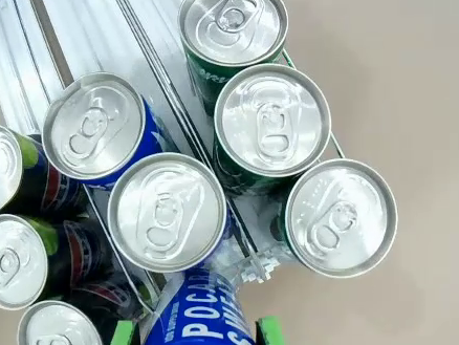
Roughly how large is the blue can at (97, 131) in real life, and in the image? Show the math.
Actual span ≈ 5.2 cm
Endpoints: (50, 162), (145, 101)
Apparent span = √((145 − 50)² + (162 − 101)²) = 113 px
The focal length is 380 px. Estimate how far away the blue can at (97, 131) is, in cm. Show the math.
Depth = focal length × actual span / apparent span = 380 × 5.2 / 113 = 17.5 cm
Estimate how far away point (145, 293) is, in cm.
28.9
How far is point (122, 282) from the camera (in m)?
0.264
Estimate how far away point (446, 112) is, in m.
0.284
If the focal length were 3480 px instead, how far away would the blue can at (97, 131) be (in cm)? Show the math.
Depth = focal length × actual span / apparent span = 3480 × 5.2 / 113 = 160.1 cm
